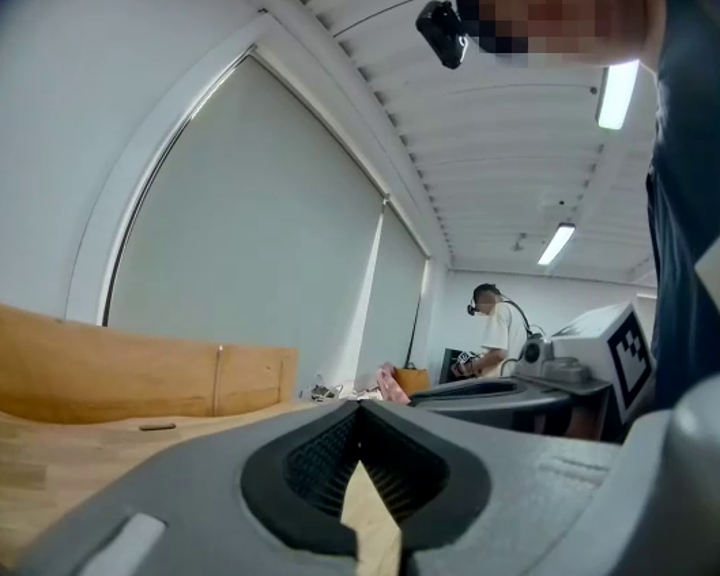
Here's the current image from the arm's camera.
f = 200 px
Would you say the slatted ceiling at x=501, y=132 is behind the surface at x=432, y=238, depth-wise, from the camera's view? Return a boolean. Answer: False
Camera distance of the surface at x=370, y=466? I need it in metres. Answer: Around 0.083 metres.
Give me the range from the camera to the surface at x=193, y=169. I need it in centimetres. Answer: It's 75.1 centimetres away.
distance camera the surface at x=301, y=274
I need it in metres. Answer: 1.382 metres or so.
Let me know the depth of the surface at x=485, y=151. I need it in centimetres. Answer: I'd estimate 178.3 centimetres.
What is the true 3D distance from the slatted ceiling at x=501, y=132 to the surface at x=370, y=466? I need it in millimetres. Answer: Looks like 2544 millimetres.
